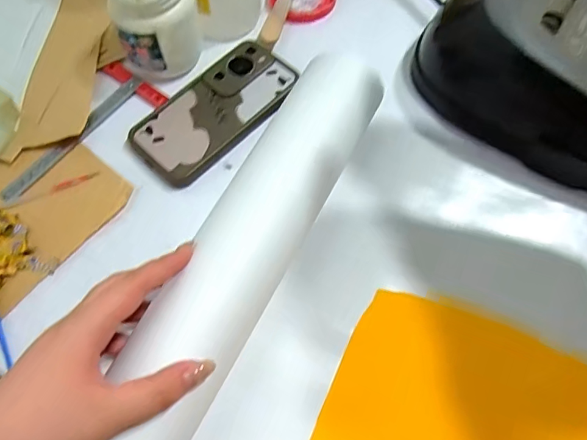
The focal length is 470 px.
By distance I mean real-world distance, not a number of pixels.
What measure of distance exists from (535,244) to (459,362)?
0.12m

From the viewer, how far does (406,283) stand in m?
0.38

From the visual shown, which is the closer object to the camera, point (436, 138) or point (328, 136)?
point (328, 136)

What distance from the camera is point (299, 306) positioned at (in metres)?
0.36

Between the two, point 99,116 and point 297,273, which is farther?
point 99,116

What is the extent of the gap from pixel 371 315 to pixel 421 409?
0.239 feet

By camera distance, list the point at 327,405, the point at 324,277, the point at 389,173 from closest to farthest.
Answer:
1. the point at 327,405
2. the point at 324,277
3. the point at 389,173

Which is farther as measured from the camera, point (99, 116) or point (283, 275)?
point (99, 116)

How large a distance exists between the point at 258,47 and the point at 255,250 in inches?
9.23

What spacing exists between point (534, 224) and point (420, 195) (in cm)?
9.1

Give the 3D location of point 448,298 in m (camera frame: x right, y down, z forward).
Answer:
(0.122, 0.062, 0.383)

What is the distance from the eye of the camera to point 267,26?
467 millimetres

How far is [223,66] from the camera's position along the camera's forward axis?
450 mm

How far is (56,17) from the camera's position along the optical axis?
1.562 ft

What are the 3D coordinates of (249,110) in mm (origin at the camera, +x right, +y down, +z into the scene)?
(-41, -101, 432)

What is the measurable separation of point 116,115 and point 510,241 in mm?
364

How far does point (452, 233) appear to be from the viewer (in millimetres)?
395

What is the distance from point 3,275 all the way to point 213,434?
21.4cm

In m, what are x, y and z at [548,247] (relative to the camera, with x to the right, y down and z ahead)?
(0.197, 0.021, 0.383)

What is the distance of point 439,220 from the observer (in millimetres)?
399

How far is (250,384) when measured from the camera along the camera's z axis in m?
0.34

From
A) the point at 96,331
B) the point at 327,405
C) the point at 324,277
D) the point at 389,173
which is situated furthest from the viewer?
the point at 389,173

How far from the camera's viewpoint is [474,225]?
398mm
